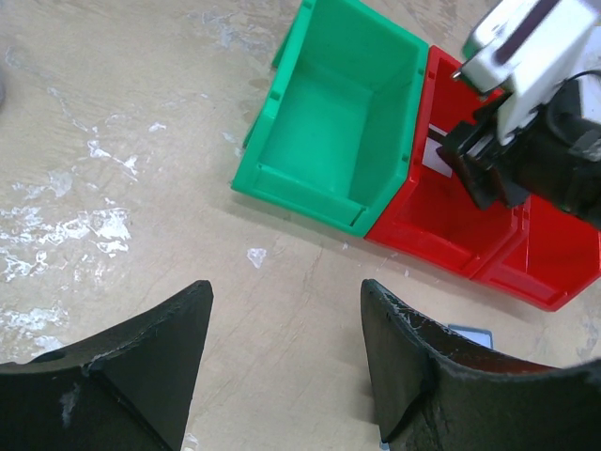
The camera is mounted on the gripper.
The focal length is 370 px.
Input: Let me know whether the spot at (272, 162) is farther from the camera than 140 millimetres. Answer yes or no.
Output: Yes.
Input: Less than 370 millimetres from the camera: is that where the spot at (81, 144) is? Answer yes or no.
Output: Yes.
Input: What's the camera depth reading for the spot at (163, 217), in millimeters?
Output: Its depth is about 284 millimetres.
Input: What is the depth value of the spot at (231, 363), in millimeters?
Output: It's about 280 millimetres away.
